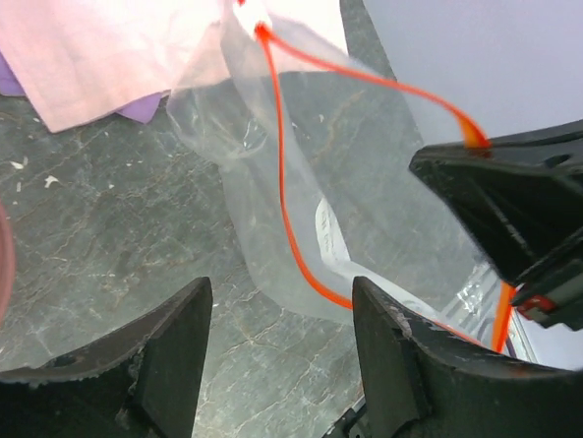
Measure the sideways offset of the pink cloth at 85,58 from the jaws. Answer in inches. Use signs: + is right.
-6.8
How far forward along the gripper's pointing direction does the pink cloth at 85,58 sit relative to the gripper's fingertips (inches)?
9.9
